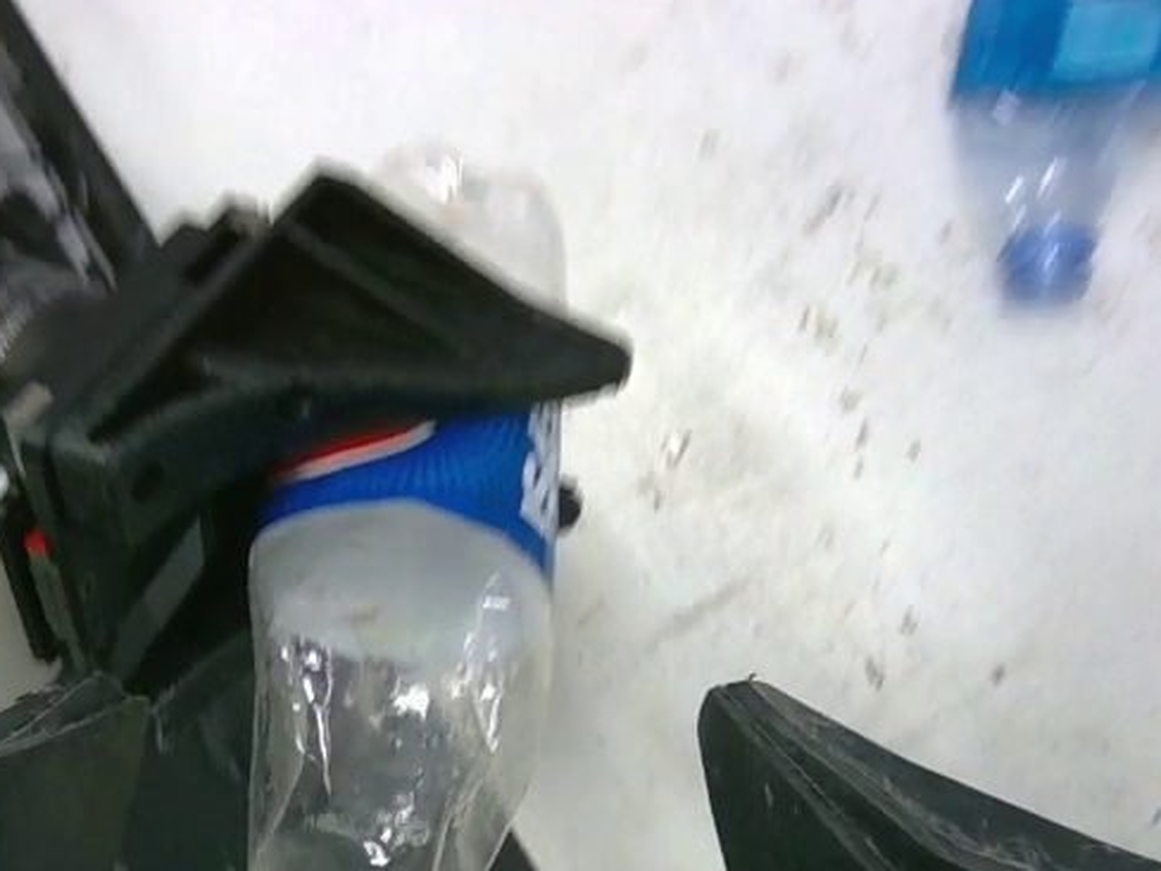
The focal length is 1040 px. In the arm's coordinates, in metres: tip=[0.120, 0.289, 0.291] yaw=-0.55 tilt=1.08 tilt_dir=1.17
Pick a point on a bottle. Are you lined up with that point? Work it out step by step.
Bottle: at (398, 555)
Going straight down, the gripper lands at: (460, 700)
Offset right in the picture: about -0.013 m
Offset up in the picture: about 0.026 m
Picture right, in the arm's axes = (cos(yaw), sin(yaw)) = (cos(-0.55), sin(-0.55)) = (0.853, -0.523)
Picture up, in the arm's axes = (-sin(yaw), cos(yaw)) = (0.523, 0.853)
Move = offset right * picture right + offset up * picture up = -0.013 * (0.853, -0.523) + 0.026 * (0.523, 0.853) = (0.003, 0.029) m
Target = tip + move = (0.120, 0.289) + (0.003, 0.029) = (0.123, 0.318) m
Length of the move = sqrt(0.003^2 + 0.029^2) = 0.029 m
Lined up (within 0.02 m)? 0.029 >= 0.02, so no
